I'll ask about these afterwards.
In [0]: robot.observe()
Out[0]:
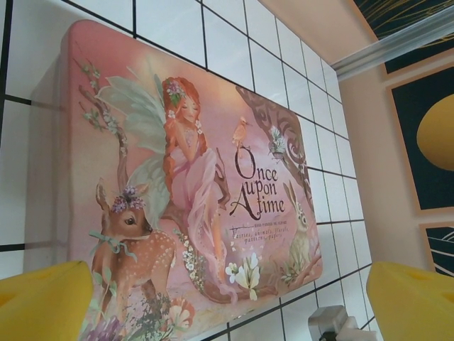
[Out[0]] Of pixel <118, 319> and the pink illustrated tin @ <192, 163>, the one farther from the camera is the pink illustrated tin @ <192, 163>.
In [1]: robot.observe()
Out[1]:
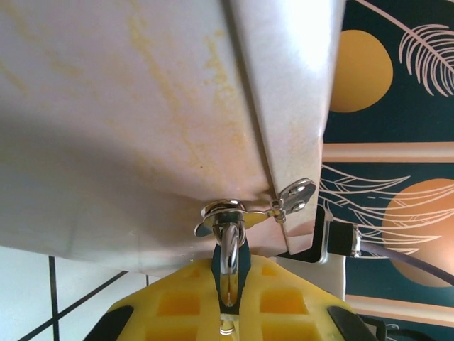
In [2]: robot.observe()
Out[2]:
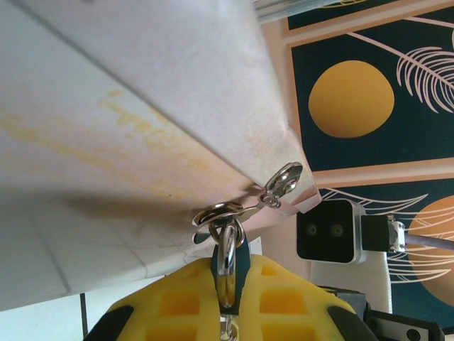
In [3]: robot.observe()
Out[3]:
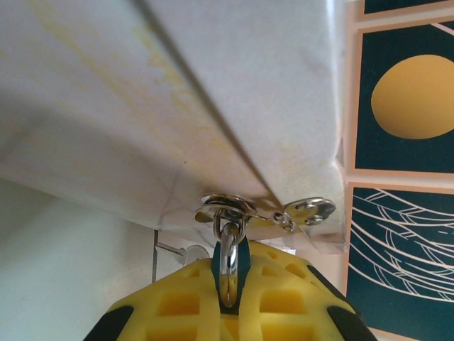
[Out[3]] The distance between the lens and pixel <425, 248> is 22.6 inches.
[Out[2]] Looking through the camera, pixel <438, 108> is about 22.7 inches away.
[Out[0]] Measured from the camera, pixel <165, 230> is 6.3 inches away.
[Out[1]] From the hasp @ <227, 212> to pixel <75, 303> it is 6.2 inches.
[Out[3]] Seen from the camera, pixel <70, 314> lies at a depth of 5.1 inches.
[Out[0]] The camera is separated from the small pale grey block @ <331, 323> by 8.7 inches.
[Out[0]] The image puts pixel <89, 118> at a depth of 5.5 inches.
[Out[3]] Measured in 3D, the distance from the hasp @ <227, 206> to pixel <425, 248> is 26.1 inches.
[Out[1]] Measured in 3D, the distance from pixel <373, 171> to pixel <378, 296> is 11.1 inches.
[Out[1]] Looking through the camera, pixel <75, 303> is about 7.1 inches away.
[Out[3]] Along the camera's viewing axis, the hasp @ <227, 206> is 3.1 inches out.
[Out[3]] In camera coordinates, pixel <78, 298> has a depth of 5.2 inches.
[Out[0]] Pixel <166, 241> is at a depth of 6.3 inches.
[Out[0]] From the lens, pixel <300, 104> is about 21.2 inches away.
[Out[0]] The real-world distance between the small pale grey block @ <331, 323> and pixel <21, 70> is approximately 11.9 inches.
